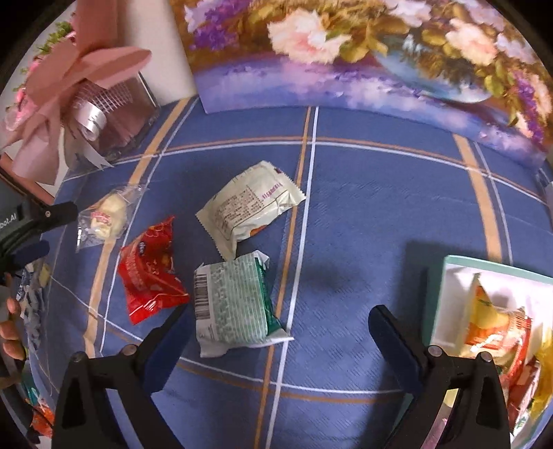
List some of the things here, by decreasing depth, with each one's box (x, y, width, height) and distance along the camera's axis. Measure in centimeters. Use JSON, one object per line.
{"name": "white snack package", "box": [76, 185, 70, 67], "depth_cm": 17.4}
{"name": "white snack package", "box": [196, 161, 110, 100], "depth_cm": 16.9}
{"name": "white snack package", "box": [194, 251, 99, 107], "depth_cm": 13.2}
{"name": "red snack package", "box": [118, 216, 71, 108], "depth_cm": 13.0}

